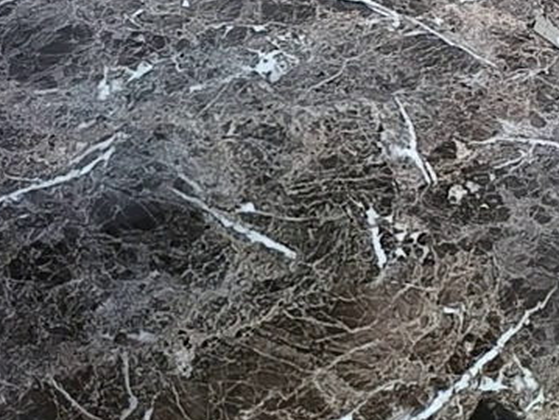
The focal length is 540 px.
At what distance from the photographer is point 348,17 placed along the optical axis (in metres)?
0.40

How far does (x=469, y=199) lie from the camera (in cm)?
35.4

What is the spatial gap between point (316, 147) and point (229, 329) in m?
0.13

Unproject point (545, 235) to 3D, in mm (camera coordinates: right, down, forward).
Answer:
(191, 22, 353)

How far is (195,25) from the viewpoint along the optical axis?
1.229ft

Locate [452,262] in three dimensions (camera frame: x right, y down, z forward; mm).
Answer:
(112, 35, 333)

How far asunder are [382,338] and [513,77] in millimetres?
249

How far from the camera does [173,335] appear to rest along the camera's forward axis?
0.29 m

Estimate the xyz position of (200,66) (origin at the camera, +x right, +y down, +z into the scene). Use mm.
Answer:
(-55, -100, 361)

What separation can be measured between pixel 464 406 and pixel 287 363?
0.370 feet

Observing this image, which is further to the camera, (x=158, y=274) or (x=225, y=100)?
(x=225, y=100)

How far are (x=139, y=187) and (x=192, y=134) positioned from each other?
50mm

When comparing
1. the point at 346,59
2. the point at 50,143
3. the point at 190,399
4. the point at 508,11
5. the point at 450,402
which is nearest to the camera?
the point at 190,399

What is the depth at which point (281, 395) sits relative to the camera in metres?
0.29

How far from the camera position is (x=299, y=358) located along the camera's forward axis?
0.30 meters

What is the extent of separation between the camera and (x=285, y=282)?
31.2 centimetres

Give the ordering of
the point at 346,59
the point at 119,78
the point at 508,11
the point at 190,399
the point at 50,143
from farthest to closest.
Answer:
the point at 508,11 → the point at 346,59 → the point at 119,78 → the point at 50,143 → the point at 190,399

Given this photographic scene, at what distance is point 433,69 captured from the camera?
0.40 metres

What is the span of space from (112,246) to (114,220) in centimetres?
1.7

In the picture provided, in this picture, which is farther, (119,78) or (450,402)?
(119,78)

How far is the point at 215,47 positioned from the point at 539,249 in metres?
0.27

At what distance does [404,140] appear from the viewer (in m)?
0.36

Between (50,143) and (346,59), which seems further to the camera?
(346,59)
